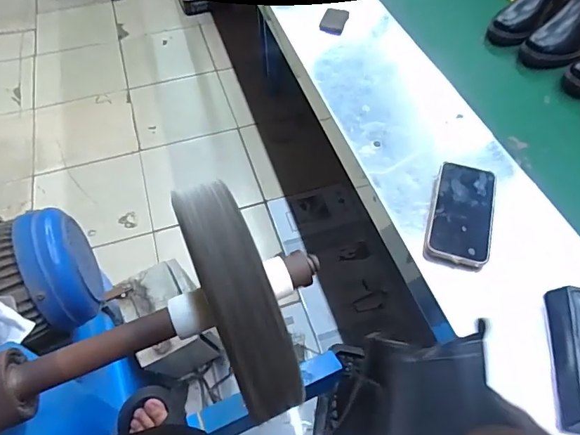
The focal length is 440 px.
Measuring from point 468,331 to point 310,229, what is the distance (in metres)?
0.916

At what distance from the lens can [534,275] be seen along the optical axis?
0.627 m

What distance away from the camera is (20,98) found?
80.22 inches

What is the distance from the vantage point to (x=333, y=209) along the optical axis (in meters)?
1.511

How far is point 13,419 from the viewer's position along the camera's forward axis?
423 mm

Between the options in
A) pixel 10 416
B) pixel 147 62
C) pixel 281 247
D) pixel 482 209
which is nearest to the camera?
pixel 10 416

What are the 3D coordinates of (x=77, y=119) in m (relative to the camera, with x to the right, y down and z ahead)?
(-0.913, -0.423, 1.906)

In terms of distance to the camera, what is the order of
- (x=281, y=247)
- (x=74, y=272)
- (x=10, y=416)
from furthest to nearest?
(x=281, y=247)
(x=74, y=272)
(x=10, y=416)

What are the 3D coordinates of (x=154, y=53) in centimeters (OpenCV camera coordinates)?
(-66.4, -79.9, 216.2)

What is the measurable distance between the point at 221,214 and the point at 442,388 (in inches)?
9.31

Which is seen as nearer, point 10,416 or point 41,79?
point 10,416

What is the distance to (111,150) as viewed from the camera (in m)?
1.773

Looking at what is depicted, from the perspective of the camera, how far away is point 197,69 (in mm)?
2088

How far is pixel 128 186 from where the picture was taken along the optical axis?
5.453ft

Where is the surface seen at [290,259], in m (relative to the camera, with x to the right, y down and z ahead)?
(0.000, 0.047, 0.501)

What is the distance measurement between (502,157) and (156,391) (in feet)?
2.241

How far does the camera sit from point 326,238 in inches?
58.51

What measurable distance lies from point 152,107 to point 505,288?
168.9 centimetres

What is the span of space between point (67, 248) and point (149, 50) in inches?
68.15

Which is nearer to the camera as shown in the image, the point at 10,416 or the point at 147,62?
the point at 10,416

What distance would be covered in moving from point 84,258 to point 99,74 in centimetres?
160.0

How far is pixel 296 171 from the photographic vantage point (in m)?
1.567

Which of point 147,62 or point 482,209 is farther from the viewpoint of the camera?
point 147,62
